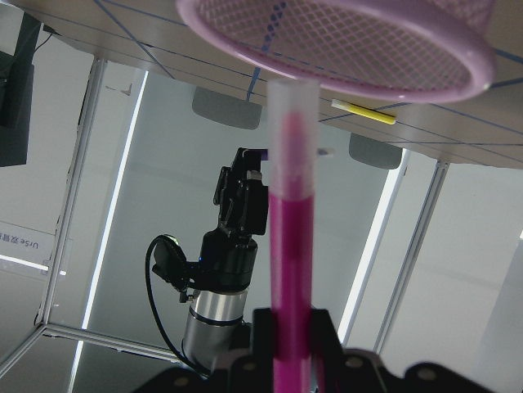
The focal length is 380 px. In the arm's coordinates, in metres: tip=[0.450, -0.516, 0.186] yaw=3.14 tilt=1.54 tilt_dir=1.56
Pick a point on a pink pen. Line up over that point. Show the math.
Pink pen: at (292, 98)
Spot straight below the gripper: (387, 31)
Offset right in the image ≈ -0.028 m
Offset up in the image ≈ 0.031 m (as if seen from straight overhead; perspective puts the point's pixel below the landing spot)
Image right, in the arm's axes = (cos(yaw), sin(yaw)) = (cos(3.14), sin(3.14)) = (-1.000, 0.002)
Image up, in the arm's axes = (-sin(yaw), cos(yaw)) = (-0.002, -1.000)
Move = offset right × image right + offset up × image up = -0.028 × (-1.000, 0.002) + 0.031 × (-0.002, -1.000) = (0.028, -0.031) m
New position = tip + move = (0.450, -0.516) + (0.028, -0.031) = (0.478, -0.547) m
Distance to move = √(0.028² + (-0.031)²) = 0.042 m
Already lined up (within 0.02 m)? 0.042 ≥ 0.02, so no
